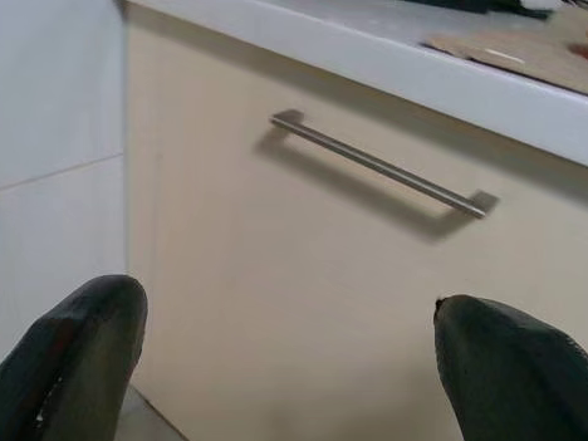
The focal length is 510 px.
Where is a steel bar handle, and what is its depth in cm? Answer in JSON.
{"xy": [382, 165], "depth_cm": 39.6}
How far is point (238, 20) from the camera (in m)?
0.438
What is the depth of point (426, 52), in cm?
35.3
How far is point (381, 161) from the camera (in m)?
0.398
